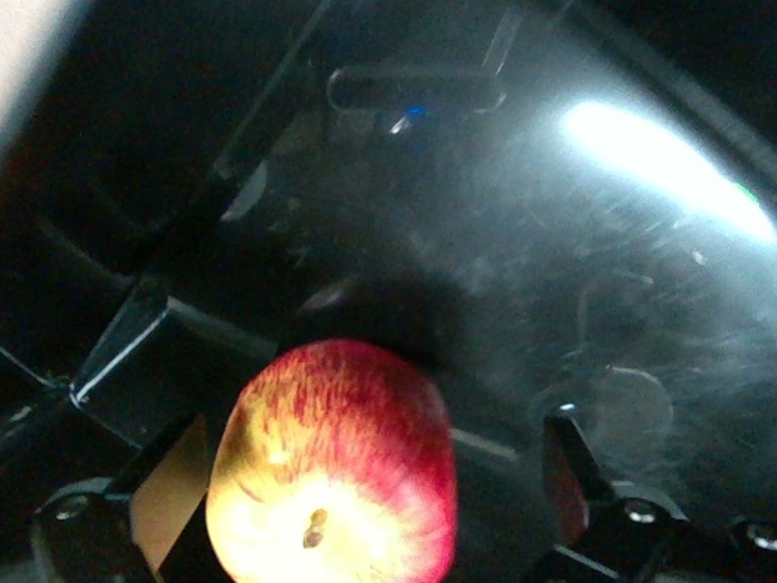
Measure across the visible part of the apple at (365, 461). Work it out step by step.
Physical size ≈ 5.8 cm
Edge pixels: (215, 461), (453, 461)
Size in the image = 453 − 215 = 238 px
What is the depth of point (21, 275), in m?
0.183
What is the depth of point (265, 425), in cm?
13.5
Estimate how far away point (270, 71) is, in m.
0.178
